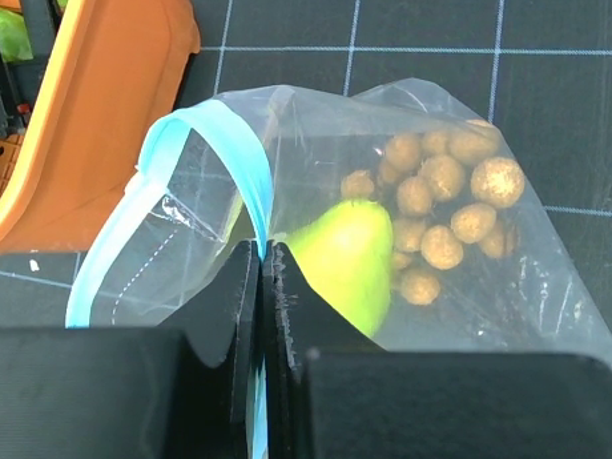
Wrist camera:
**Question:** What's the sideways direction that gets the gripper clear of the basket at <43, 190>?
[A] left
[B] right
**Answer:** [B] right

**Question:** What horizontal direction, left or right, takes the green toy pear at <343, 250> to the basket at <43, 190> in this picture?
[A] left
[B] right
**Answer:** [A] left

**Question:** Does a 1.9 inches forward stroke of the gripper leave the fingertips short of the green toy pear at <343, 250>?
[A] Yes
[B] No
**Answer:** [A] Yes

